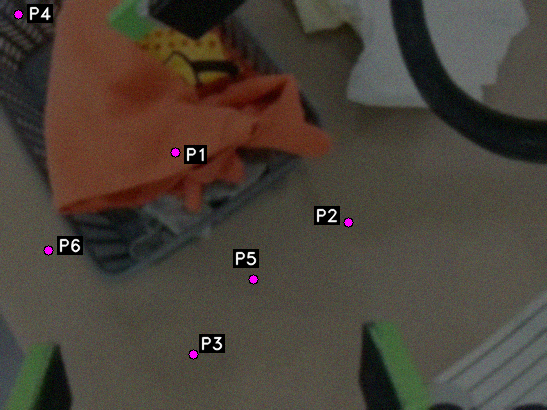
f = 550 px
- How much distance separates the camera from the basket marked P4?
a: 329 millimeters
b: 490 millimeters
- b
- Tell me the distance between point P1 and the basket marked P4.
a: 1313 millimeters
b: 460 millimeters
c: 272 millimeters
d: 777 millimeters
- c
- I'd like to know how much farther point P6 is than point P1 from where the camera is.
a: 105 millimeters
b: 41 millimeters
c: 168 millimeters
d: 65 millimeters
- c
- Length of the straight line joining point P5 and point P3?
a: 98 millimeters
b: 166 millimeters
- a
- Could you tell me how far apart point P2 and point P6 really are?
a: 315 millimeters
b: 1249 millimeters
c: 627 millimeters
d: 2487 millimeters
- a
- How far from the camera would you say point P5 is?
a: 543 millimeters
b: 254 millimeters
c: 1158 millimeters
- a
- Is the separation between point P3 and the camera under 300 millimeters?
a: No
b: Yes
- a
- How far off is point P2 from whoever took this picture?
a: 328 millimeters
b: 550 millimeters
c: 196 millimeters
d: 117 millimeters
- b
